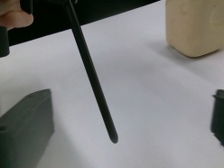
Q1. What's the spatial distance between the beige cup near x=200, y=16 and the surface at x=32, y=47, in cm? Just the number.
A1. 36.9

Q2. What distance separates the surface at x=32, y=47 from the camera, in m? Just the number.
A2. 0.466

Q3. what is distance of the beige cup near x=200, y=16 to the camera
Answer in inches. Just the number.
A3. 10.4

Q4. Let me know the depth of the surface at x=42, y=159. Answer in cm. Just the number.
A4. 20.7

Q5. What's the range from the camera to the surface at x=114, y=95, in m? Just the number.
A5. 0.270

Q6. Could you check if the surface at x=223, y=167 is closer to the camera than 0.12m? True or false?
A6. false

